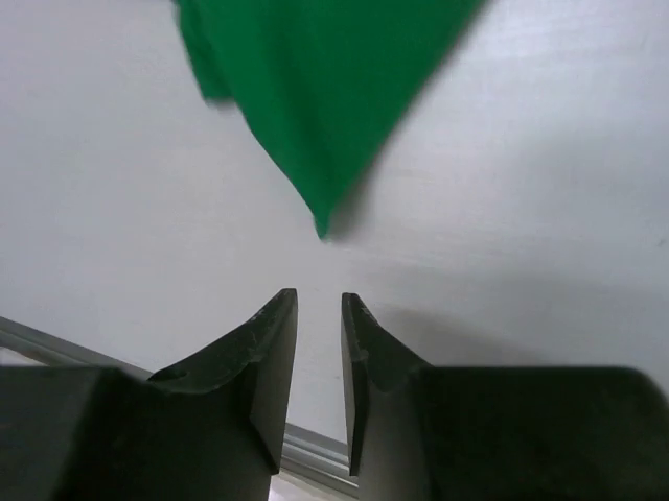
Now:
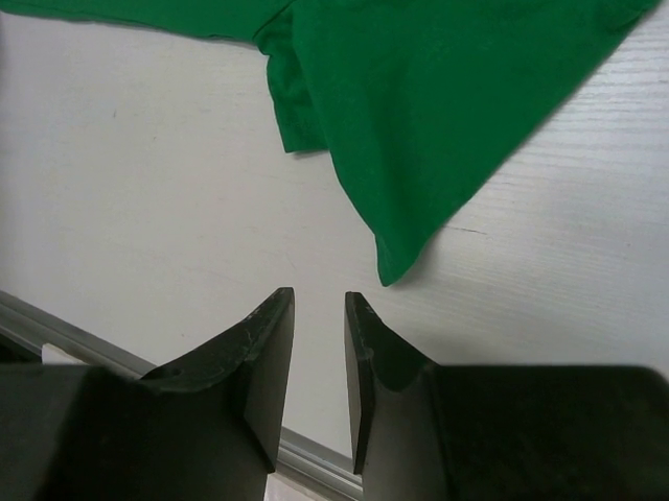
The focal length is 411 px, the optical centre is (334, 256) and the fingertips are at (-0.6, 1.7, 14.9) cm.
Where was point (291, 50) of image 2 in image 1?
out of view
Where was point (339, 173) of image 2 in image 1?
[251, 125]
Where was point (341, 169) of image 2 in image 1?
[251, 121]
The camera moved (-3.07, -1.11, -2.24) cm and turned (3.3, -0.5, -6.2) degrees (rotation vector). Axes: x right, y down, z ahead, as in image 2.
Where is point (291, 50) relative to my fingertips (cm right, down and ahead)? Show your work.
In image 1: out of view, so can't triangulate
Depth by eye ≈ 24.3 cm
Right of the camera = (x - centre x) × depth / focal length = (291 - 334) × 24.3 / 411 = -2.5 cm
Down from the camera = (y - centre y) × depth / focal length = (50 - 256) × 24.3 / 411 = -12.2 cm
From the fingertips = (right, down, depth) - fingertips = (-2.5, -12.2, 24.3) - (-0.6, 1.7, 14.9) = (-1.9, -13.9, 9.4) cm
Would closing now pinch that exact spot? no
